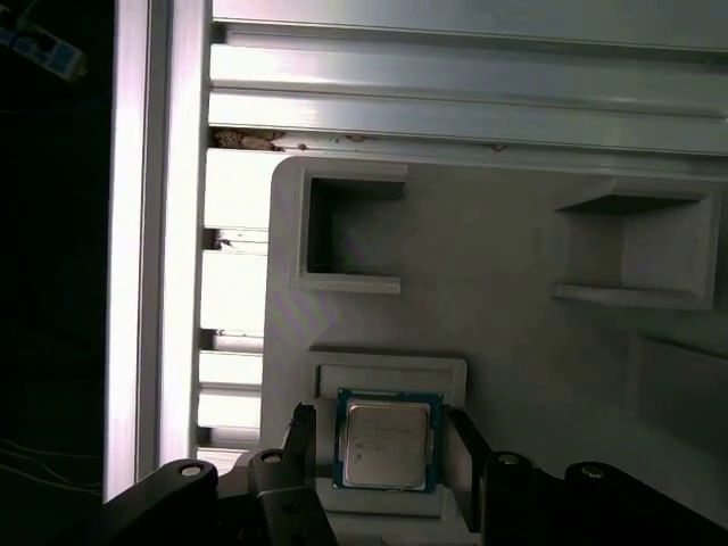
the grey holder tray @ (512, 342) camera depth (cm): 17
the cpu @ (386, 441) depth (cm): 16
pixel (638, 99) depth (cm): 18
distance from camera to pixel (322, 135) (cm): 18
